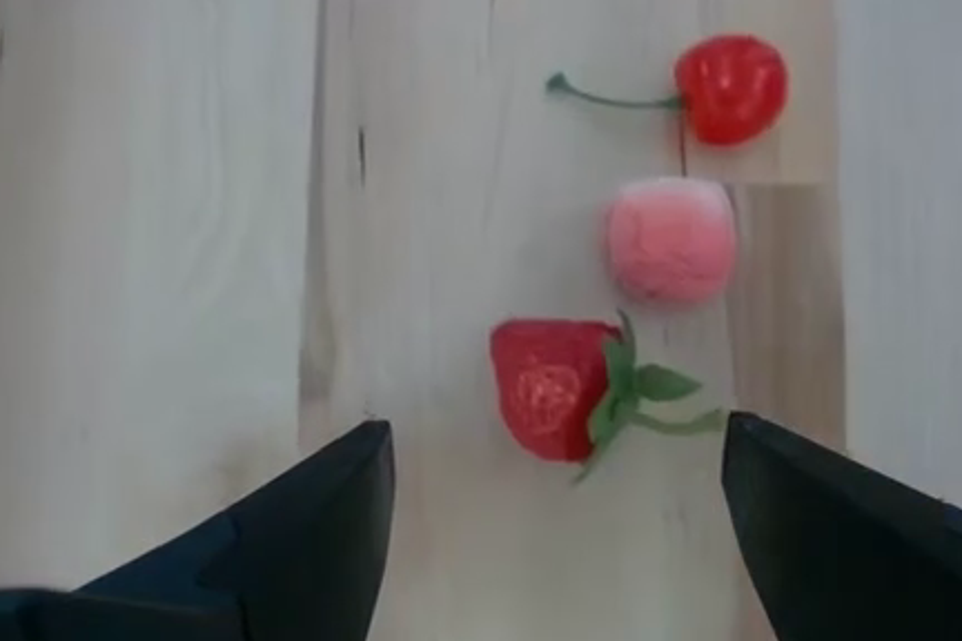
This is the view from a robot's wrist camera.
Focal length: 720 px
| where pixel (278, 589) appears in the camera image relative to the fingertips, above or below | Below. |
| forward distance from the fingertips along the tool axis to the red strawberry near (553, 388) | 3.5 cm. |
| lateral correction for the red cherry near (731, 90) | Right. |
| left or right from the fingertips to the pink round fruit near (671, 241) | Right. |
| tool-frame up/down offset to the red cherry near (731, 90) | 5.0 cm up. |
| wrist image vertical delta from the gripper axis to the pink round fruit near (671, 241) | 1.9 cm up. |
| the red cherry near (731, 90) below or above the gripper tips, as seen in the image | Above. |
